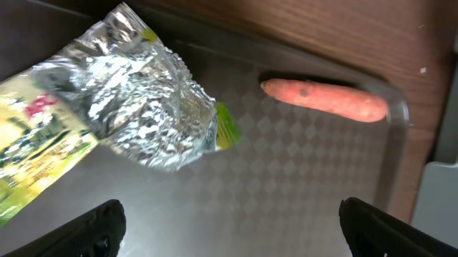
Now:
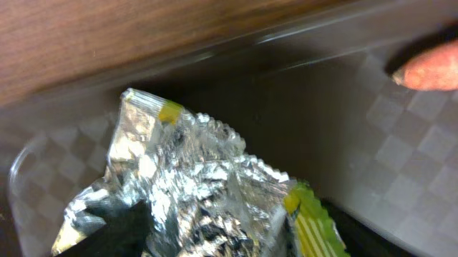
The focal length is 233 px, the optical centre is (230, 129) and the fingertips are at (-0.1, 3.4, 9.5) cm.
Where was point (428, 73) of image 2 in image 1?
[273, 88]
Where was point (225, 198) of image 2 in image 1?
[170, 102]
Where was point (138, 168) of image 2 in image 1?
[110, 59]
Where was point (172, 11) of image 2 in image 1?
out of view
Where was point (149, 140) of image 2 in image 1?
[127, 44]
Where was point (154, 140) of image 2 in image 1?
[131, 46]
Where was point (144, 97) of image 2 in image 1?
[135, 16]
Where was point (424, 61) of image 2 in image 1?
[275, 82]
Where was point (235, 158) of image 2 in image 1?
[186, 81]
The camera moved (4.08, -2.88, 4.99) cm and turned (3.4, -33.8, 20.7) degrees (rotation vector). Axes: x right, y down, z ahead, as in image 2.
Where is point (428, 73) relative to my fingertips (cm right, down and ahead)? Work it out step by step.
In image 1: (273, 88)
Lens distortion: small, but there's too little parallax to triangulate reliably
Estimated depth: about 8.8 cm
Right of the camera = (x - centre x) * depth / focal length = (428 - 230) * 8.8 / 233 = 7.5 cm
Down from the camera = (y - centre y) * depth / focal length = (73 - 129) * 8.8 / 233 = -2.1 cm
From the fingertips = (right, down, depth) - fingertips = (7.5, -2.1, 8.8) - (-0.1, 3.4, 9.5) = (7.6, -5.5, -0.7) cm
Would closing now pinch that exact spot? no
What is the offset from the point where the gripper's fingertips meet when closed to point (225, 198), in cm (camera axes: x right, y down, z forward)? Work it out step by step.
In image 1: (170, 102)
Lens distortion: small
Corrected for the turn = (170, 102) rotated by (-3.4, 33.8, -20.7) degrees = (305, 113)
Parallax in y = 113 - 198 = -85 px
Pixels from centre = 113 - 129 = -16 px
Depth = (focal length * move down - pixels from centre * move ahead) / parallax = (233 * (-2.88) - (-16) * 4.99) / (-85) = (-671.04 - (-79.84)) / (-85) = -591.2 / (-85) = 7.0 cm
Right of the camera = (x - centre x) * depth / focal length = (225 - 230) * 7.0 / 233 = -0.2 cm
Down from the camera = (y - centre y) * depth / focal length = (198 - 129) * 7.0 / 233 = 2.1 cm
From the fingertips = (right, down, depth) - fingertips = (-0.2, 2.1, 7.0) - (-0.1, 3.4, 9.5) = (-0.1, -1.3, -2.5) cm
Would closing now pinch that exact spot? no
